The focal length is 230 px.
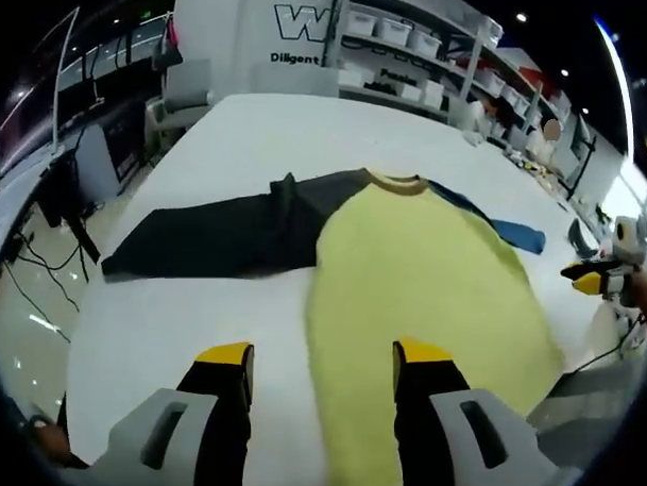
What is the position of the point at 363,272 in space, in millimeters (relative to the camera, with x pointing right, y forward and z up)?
(42, 230, -31)

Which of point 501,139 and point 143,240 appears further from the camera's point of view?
point 501,139

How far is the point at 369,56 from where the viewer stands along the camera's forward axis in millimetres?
1929

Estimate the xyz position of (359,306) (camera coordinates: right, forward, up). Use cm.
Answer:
(3.4, 20.4, -6.0)

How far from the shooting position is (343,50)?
184.7 centimetres

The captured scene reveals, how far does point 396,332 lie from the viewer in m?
0.19

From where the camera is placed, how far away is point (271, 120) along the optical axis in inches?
21.11

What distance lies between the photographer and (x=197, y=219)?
24.3cm

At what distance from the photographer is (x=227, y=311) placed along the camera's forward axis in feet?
0.60

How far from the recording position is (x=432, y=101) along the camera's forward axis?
1.92 metres

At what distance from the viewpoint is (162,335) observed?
0.15 meters

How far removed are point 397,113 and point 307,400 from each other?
3.681ft

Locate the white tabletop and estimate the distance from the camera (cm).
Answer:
[243, 150], 39.2 cm

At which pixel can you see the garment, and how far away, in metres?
(402, 266), 0.244 metres

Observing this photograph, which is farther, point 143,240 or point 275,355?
point 143,240

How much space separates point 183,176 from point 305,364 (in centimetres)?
34.1

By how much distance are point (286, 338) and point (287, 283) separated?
2.21 inches

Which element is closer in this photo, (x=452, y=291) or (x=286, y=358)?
(x=286, y=358)

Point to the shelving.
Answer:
(402, 54)

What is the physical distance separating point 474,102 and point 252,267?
6.504 ft
